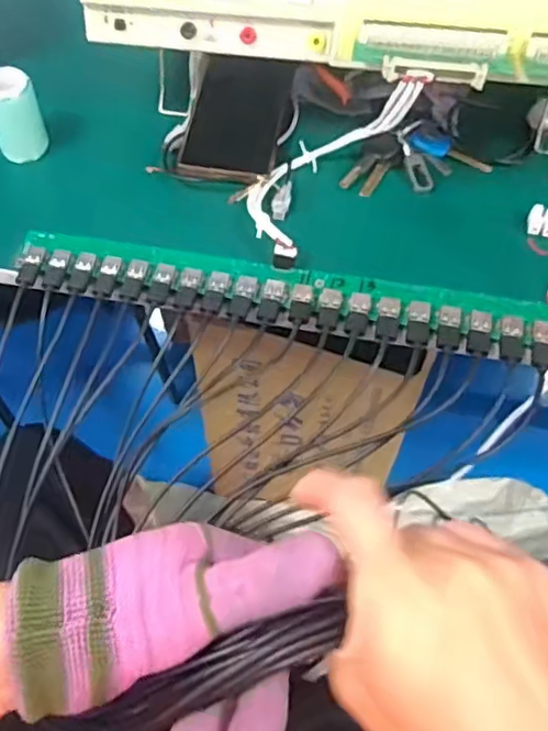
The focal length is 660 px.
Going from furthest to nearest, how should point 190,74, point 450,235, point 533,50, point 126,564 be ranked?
1. point 190,74
2. point 450,235
3. point 533,50
4. point 126,564

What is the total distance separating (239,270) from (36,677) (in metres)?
0.312

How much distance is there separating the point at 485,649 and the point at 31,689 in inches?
6.14

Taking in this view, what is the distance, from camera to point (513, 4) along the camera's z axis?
17.21 inches

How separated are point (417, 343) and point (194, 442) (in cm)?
16.1

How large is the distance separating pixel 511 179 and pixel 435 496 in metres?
0.693

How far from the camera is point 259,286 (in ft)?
1.526

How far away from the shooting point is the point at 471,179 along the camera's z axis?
54.0cm

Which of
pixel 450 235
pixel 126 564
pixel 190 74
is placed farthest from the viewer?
pixel 190 74

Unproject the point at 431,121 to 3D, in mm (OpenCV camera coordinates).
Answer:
(127, -202, 562)

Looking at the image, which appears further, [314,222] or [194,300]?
[314,222]

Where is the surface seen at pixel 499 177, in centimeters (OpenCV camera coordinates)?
(17.5, -14.8, 54.3)

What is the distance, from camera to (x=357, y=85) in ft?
1.888

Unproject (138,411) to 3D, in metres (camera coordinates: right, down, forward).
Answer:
(-0.093, 0.031, 0.440)

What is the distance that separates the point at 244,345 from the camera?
44.3 centimetres

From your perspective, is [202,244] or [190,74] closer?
[202,244]

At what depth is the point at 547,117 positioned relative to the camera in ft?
1.852

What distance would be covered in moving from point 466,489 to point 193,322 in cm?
85.0

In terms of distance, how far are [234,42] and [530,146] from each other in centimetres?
25.6

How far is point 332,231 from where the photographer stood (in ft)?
1.660

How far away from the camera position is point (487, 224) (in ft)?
1.680

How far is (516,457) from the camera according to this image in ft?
4.865

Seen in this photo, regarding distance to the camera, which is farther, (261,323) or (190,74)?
(190,74)
